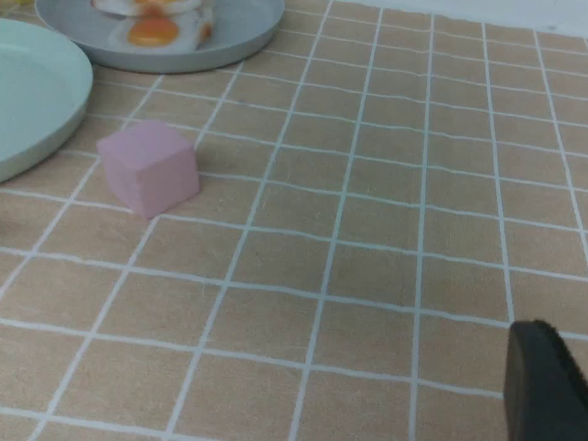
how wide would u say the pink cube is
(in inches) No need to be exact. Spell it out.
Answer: Two inches.
